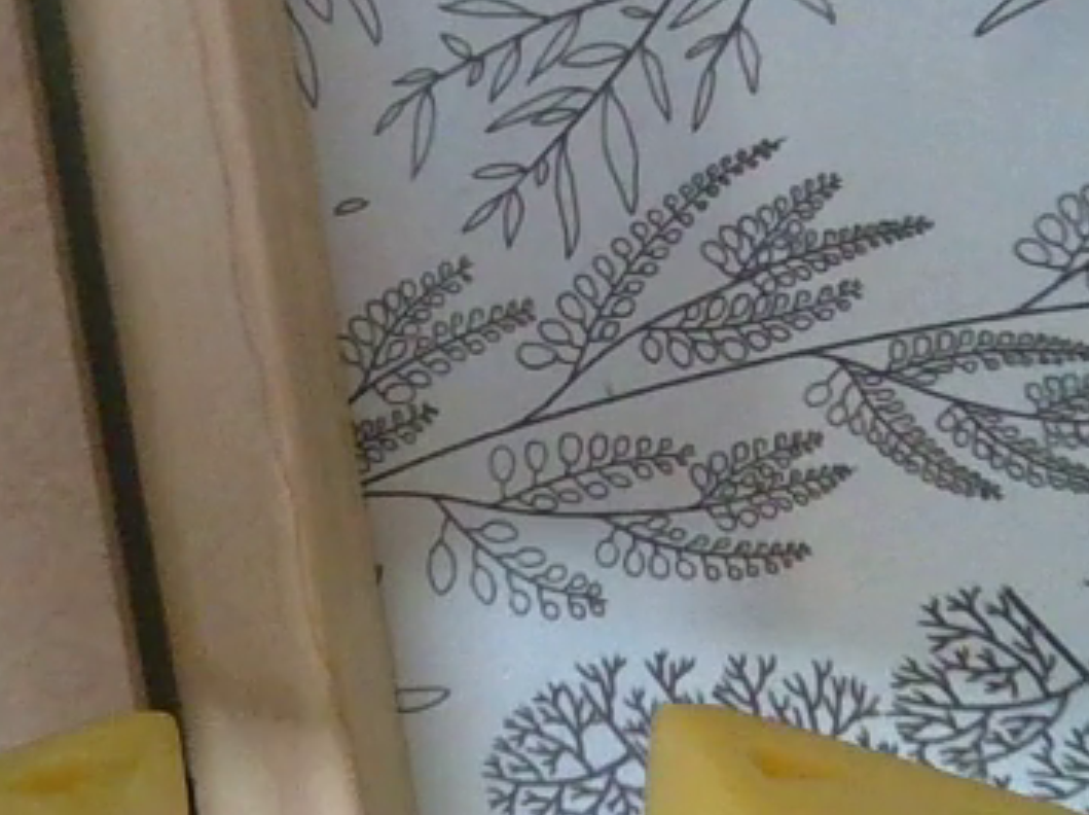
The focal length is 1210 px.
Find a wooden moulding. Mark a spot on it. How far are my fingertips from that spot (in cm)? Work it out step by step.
Where the fingertips would meet: pixel (416, 767), depth ≈ 9.3 cm
Wooden moulding: pixel (202, 168), depth ≈ 10.8 cm
Ahead = object depth − fingertip depth = 10.8 − 9.3 = 1.5 cm
Right of the fingertips ≈ -1.9 cm
Down from the fingertips ≈ -4.8 cm
Distance = √(ahead² + right² + down²) = √(1.5² + (-1.9)² + (-4.8)²) = 5.4 cm
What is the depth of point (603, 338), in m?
0.107
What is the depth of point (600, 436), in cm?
10.8
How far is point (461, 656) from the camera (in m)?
0.113
